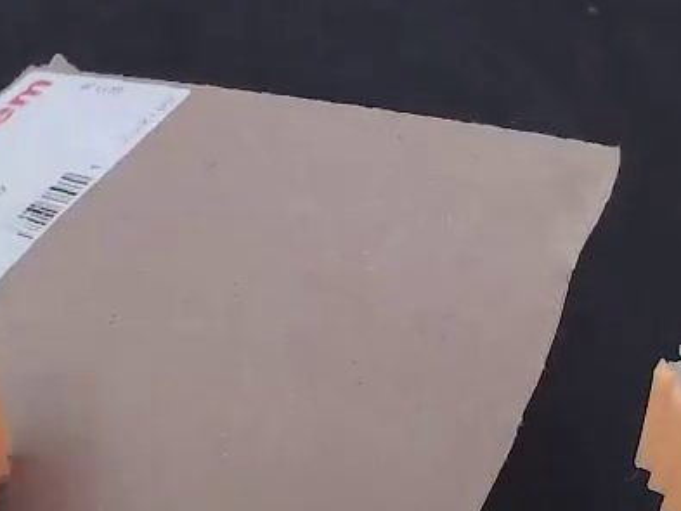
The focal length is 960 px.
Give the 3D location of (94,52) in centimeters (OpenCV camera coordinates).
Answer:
(-9.0, -7.3, 33.3)

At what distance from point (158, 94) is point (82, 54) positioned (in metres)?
0.116

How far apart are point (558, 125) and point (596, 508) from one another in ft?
0.589

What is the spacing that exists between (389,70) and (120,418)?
0.266 m

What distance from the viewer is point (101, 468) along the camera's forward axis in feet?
0.469

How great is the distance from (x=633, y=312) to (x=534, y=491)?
0.099 m

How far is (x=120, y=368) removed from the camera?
0.522ft

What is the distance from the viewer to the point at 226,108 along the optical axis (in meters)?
0.223

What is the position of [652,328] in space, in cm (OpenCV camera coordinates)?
(12.6, 3.0, 36.7)

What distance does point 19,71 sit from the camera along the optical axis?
1.035 feet

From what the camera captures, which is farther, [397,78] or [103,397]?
[397,78]

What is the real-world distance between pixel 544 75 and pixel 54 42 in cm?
22.4

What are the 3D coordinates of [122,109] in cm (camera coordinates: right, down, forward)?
(-5.3, -3.5, 22.6)

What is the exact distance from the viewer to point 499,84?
0.414 meters

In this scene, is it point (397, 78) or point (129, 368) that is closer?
point (129, 368)

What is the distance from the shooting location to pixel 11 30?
32.4cm

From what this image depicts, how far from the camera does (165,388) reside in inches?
6.11

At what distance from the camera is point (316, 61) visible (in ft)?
1.233

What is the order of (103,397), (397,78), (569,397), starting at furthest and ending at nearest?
(397,78)
(569,397)
(103,397)

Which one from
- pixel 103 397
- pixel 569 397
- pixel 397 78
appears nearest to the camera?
pixel 103 397

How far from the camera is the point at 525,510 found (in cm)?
29.8

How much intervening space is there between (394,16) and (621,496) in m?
0.226

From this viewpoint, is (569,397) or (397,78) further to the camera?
(397,78)
